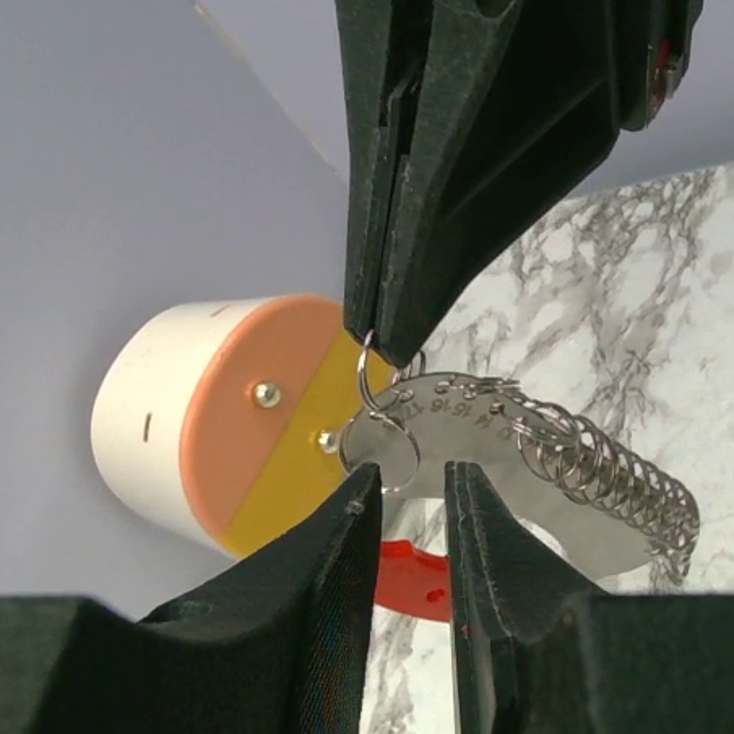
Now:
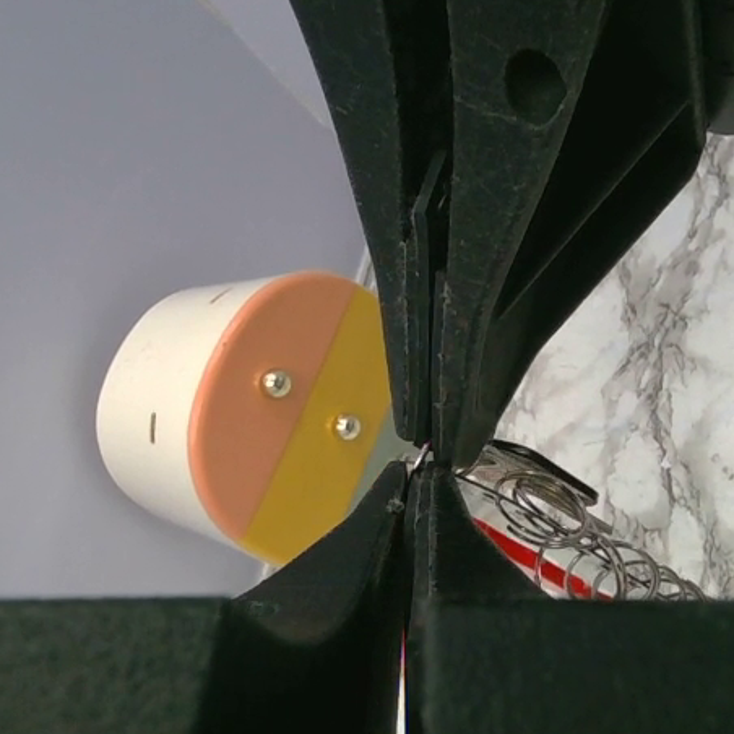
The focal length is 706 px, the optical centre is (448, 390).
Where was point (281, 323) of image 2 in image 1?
[276, 340]
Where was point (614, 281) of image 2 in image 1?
[587, 328]
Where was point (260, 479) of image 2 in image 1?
[243, 483]
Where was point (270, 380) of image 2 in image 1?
[261, 391]
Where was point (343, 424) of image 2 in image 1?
[325, 438]
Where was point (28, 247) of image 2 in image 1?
[44, 252]
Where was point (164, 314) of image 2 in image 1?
[166, 323]
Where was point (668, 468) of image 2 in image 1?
hidden
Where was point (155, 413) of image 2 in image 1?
[150, 413]
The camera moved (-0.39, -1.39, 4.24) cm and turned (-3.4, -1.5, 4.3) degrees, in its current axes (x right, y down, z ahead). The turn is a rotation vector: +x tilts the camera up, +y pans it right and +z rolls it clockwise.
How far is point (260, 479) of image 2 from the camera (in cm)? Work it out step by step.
In image 1: (243, 483)
Lens distortion: small
Without the rotation = (243, 483) rotated by (3.4, 1.5, -4.3) degrees = (270, 454)
Shift in y = 454 - 479 = -25 px
Pixels from centre = 454 - 390 = 64 px
Depth = (focal length · move down - pixels from centre · move ahead) / shift = (706 · (-1.39) - 64 · 4.24) / (-25) = (-981.34 - 271.36) / (-25) = -1252.7 / (-25) = 50.1 cm
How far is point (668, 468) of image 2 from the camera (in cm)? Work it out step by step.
In image 1: hidden, so can't triangulate
Depth ≈ 52.9 cm
